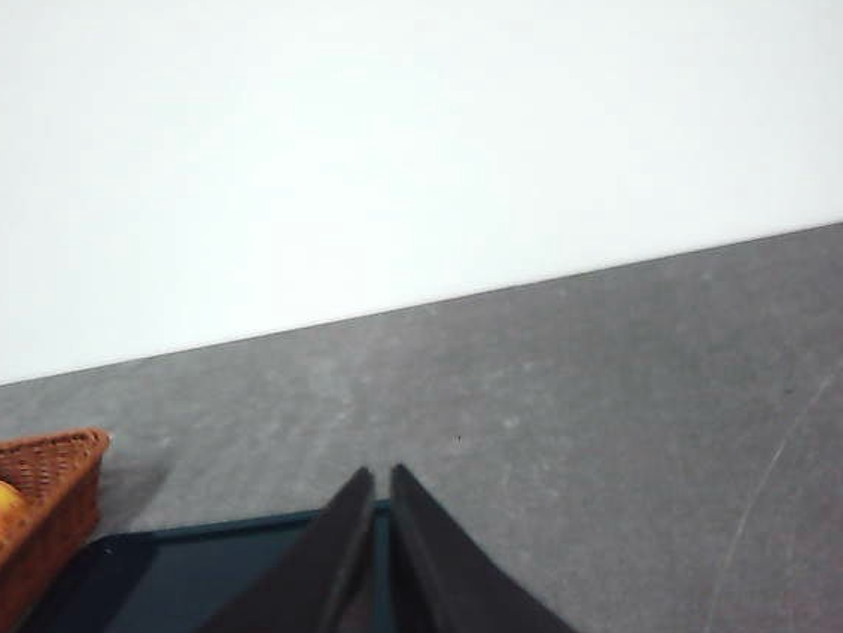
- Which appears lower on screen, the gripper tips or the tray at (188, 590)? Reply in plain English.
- The tray at (188, 590) is lower in the picture.
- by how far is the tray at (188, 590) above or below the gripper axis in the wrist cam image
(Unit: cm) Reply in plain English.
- 24.2 centimeters down in the wrist view.
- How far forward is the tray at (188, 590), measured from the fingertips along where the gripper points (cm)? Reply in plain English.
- Approx. 23.8 centimeters.
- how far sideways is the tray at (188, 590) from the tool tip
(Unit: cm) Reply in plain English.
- It comes to 12.2 centimeters to the left.
